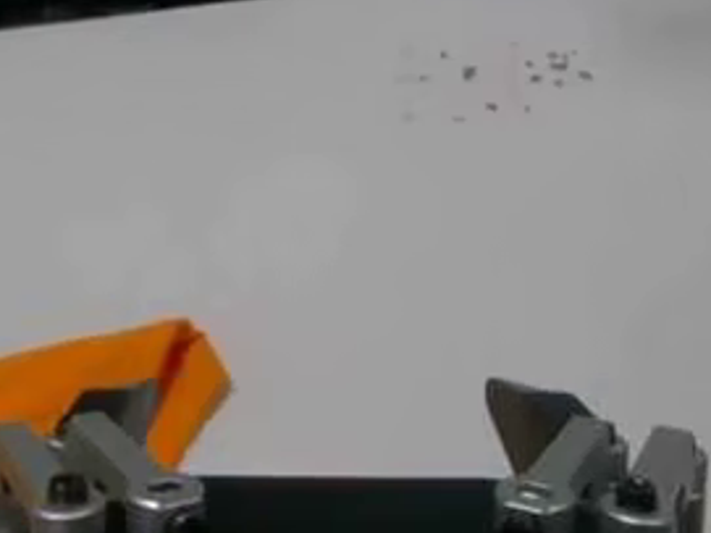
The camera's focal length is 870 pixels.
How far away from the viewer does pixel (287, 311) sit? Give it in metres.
0.410 m
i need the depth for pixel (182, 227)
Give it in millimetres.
466 mm
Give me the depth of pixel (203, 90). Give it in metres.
0.574 m
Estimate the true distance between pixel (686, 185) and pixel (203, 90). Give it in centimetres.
30.8 cm
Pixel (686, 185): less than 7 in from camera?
no
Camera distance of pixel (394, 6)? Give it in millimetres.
634 mm
